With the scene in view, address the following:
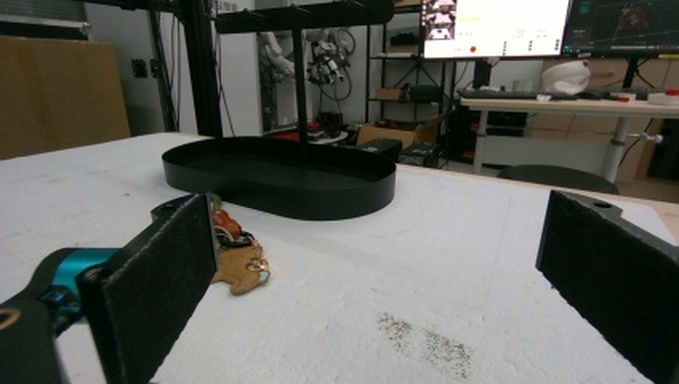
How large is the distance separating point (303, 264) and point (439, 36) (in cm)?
170.1

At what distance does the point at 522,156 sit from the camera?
1.80m

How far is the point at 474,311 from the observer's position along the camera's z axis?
19.4 cm

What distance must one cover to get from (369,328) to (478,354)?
0.05m

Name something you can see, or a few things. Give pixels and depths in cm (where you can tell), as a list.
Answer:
- keychain [241, 260]: 23.8 cm
- tray [281, 181]

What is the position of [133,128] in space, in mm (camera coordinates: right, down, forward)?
(-1226, -375, 2067)

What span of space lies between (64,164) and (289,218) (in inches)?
15.89

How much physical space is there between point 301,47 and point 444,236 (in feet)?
0.92

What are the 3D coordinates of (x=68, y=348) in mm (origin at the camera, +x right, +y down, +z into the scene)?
(-136, 78, 173)

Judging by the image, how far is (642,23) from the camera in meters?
1.31

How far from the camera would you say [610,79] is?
6.132ft

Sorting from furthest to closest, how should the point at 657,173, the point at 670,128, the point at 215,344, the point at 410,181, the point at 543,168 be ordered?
the point at 657,173
the point at 670,128
the point at 543,168
the point at 410,181
the point at 215,344

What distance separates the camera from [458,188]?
1.278 ft

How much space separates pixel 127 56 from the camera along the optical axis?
1.90 meters

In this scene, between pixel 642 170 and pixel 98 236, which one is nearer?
pixel 98 236

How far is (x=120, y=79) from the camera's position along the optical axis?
1.97 meters

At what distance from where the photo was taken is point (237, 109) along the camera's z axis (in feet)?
6.86

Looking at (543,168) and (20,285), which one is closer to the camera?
(20,285)
